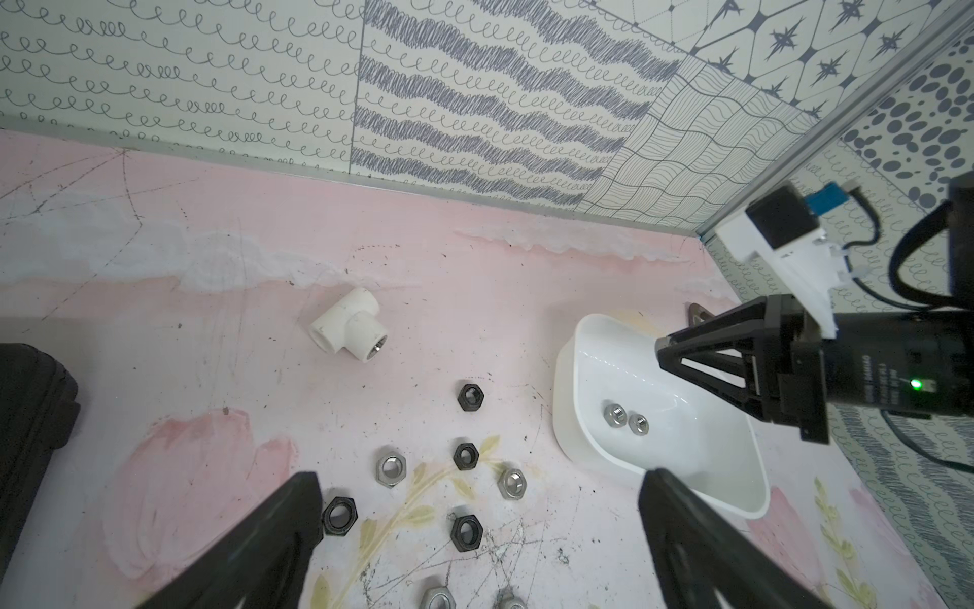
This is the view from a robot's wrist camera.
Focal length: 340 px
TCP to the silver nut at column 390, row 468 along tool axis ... 14 cm
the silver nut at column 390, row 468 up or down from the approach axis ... Down
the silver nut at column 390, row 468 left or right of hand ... Left
